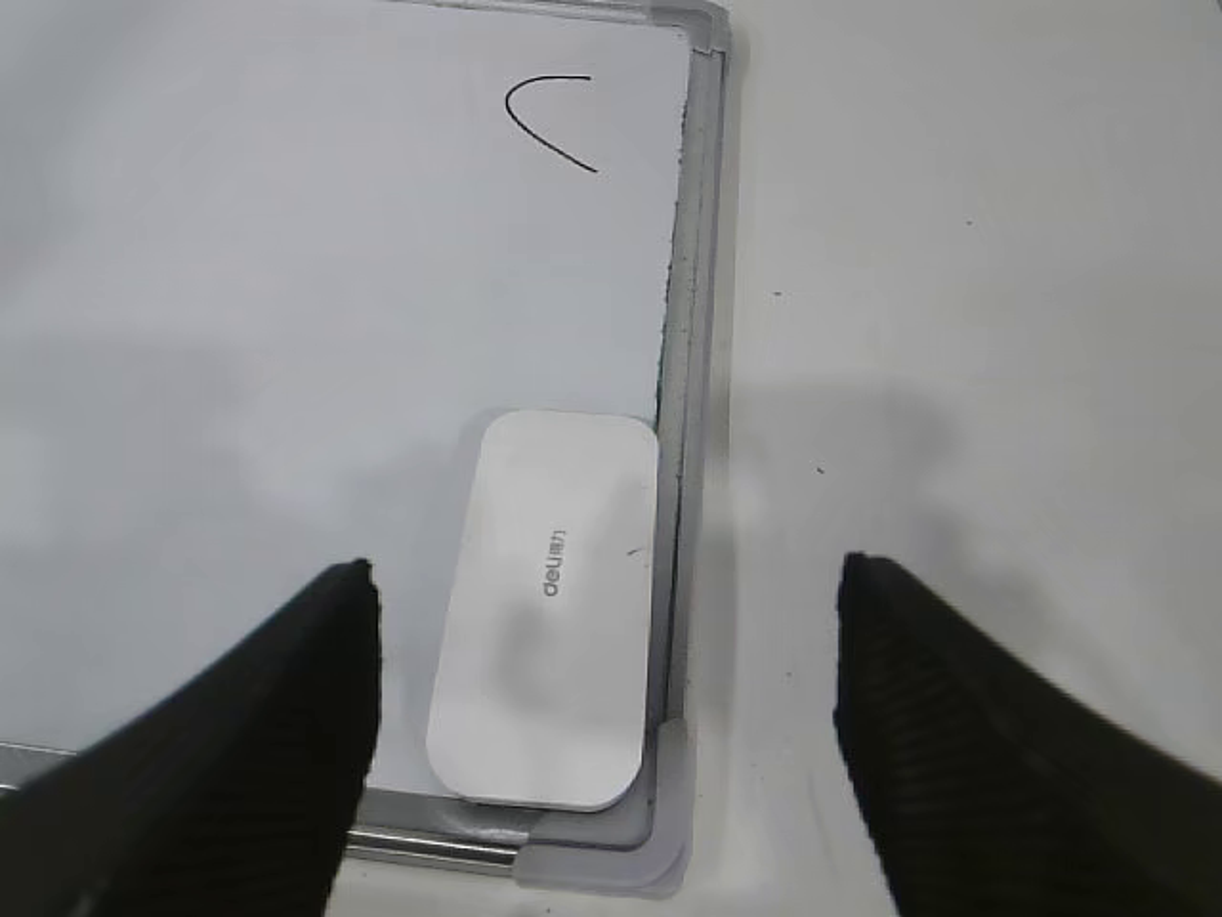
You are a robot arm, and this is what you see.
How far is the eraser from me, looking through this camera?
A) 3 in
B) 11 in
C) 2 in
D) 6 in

B

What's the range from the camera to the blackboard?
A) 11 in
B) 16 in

B

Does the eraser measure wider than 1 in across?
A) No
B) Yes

B

